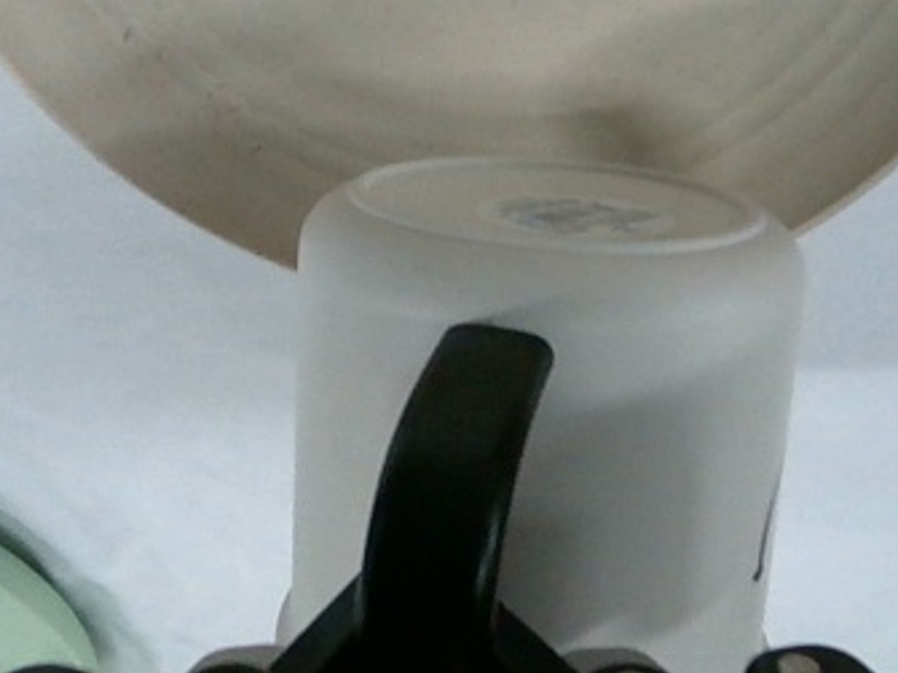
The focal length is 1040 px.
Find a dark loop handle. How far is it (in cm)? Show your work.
Location: (443, 497)
Edge pixels: (362, 569), (494, 587)
Span in the image = √((494 − 362)² + (587 − 569)²) = 133 px
True span ≈ 1.6 cm
Distance = focal length × true span / span in the image = 1040 × 1.6 / 133 = 12.5 cm
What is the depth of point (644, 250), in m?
0.157
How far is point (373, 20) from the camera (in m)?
0.240
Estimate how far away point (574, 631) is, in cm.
14.6
